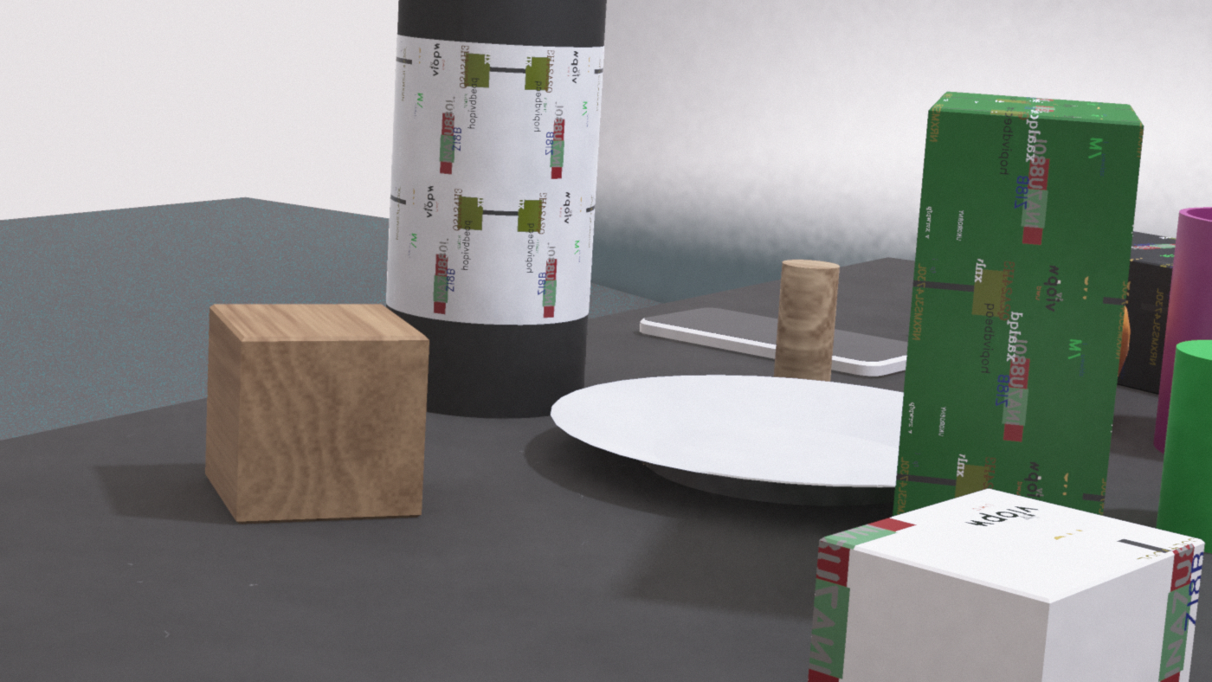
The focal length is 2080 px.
Query: Find which of the plate and the block @ (315, 412) lies farther from the camera.
Result: plate
Query: Measure the cylinder @ (806, 319) for me, longest side. Use centimetres. A rough figure will do. Just the number.
Result: 5
Query: Could you tell me whether the cylinder @ (806, 319) would fit into a gap 5 centimetres wide?
Result: yes
